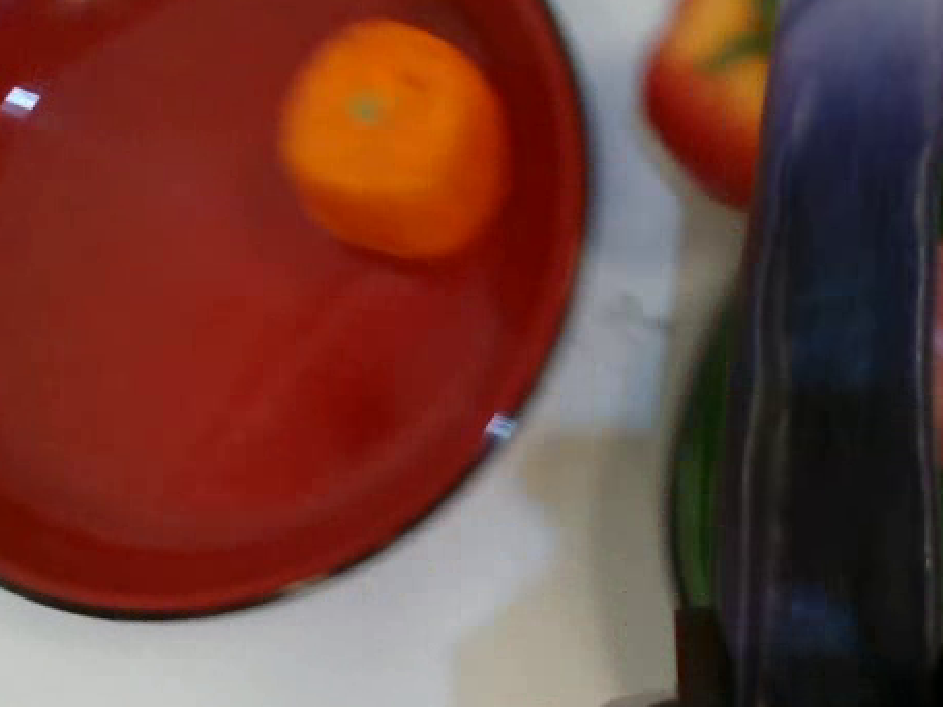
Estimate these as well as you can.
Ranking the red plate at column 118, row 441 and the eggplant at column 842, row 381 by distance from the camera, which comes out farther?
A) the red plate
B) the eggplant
A)
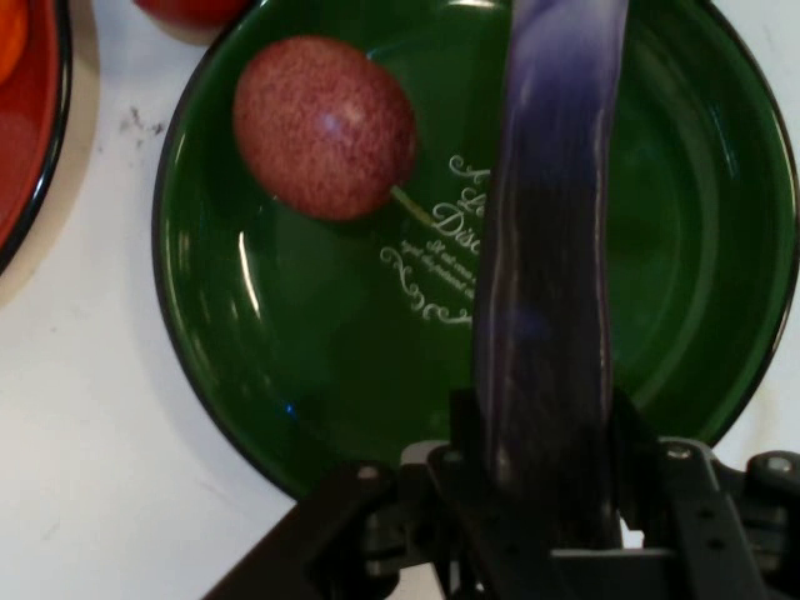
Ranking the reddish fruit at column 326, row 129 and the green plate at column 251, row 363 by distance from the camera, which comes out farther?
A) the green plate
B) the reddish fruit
A)
